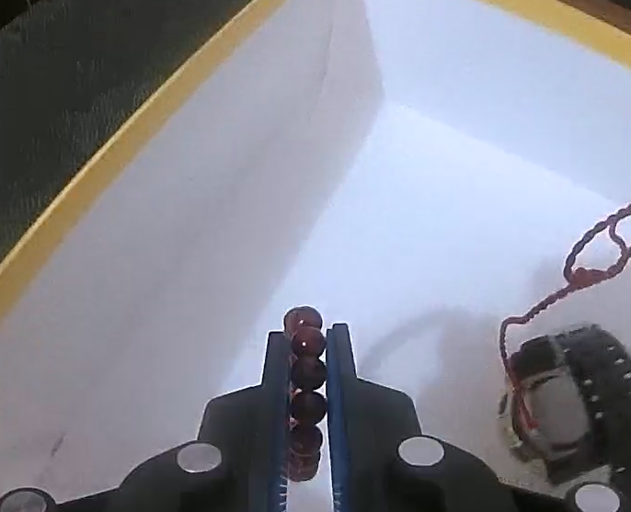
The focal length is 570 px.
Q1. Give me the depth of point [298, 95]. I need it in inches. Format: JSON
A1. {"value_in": 11.9}

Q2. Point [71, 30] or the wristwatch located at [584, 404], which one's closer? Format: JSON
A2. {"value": "wristwatch located at [584, 404]"}

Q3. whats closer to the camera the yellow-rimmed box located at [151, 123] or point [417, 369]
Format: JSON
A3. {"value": "yellow-rimmed box located at [151, 123]"}

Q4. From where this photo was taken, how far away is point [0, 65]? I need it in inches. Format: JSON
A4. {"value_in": 12.6}

